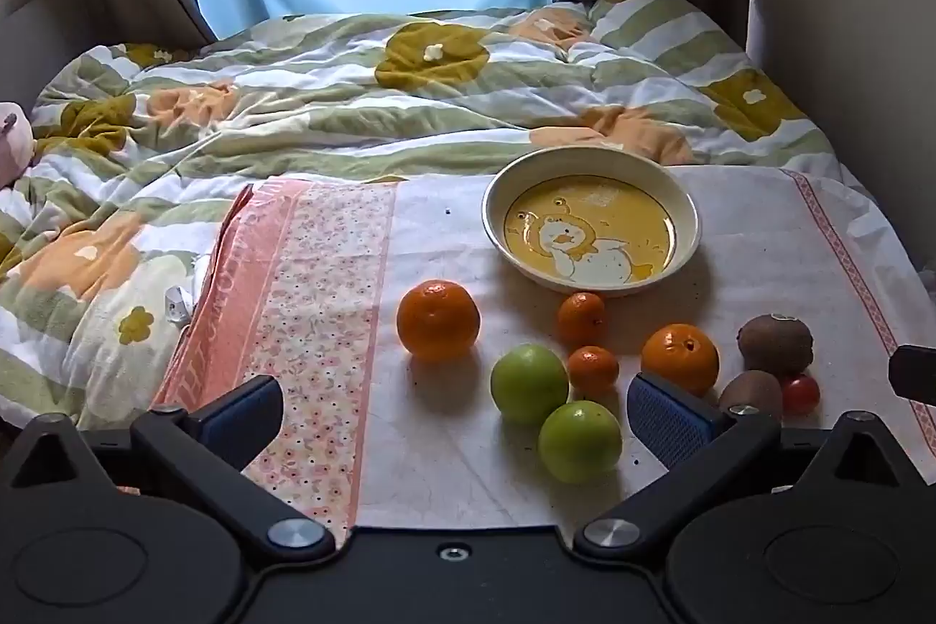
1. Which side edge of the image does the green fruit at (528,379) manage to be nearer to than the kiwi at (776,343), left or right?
left
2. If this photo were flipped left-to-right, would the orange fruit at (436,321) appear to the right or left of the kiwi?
right
